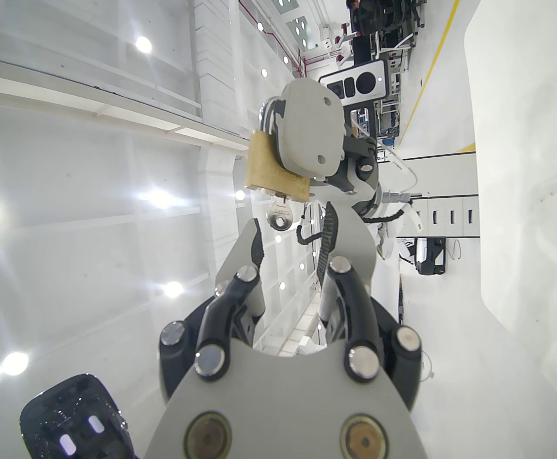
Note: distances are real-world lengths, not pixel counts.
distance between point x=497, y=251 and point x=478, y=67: 0.4 m
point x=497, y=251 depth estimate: 0.4 m
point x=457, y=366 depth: 2.3 m
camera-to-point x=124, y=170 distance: 3.2 m
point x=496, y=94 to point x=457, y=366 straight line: 3.3 m
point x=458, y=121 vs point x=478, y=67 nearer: point x=478, y=67
